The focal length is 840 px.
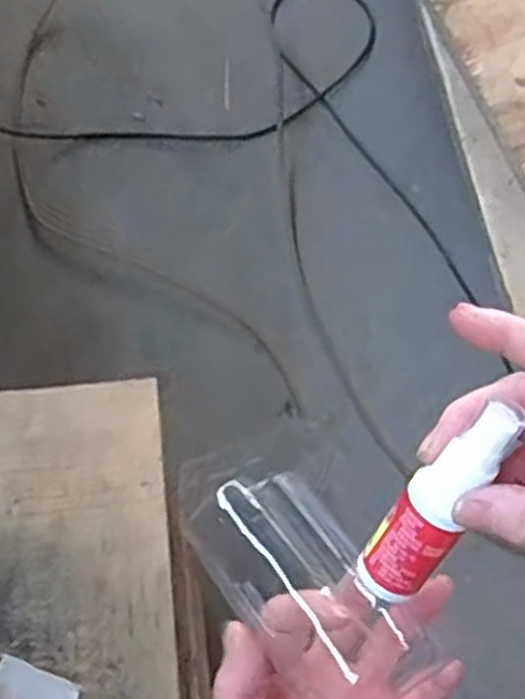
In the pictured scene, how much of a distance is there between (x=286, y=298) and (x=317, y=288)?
0.072m

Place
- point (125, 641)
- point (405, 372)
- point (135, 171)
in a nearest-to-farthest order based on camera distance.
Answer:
1. point (125, 641)
2. point (405, 372)
3. point (135, 171)

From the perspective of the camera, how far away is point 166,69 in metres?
1.751

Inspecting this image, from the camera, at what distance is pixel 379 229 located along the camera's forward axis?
155.9 centimetres

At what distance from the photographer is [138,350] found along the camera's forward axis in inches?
57.84

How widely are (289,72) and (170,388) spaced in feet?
2.272

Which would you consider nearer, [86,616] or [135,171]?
[86,616]

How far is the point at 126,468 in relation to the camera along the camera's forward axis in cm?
82.1

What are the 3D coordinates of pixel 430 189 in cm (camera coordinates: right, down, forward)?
(31.3, -29.0, 158.0)

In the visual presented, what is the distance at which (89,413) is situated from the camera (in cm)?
84.2

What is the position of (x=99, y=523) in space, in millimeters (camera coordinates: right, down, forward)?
(-154, 166, 800)

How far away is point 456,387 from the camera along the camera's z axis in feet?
4.298

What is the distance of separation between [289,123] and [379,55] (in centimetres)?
30.9

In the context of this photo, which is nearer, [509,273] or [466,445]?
[466,445]

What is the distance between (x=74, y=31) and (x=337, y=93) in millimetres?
516

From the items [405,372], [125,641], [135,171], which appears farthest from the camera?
[135,171]

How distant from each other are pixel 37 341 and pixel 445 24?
0.908 metres

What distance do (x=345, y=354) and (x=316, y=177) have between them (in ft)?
1.274

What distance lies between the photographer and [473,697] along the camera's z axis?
116.4 cm

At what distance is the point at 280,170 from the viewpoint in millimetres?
1578

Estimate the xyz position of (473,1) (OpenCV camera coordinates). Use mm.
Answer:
(222, -356, 912)

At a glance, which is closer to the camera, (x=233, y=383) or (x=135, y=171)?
(x=233, y=383)

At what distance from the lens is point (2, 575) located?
2.562ft
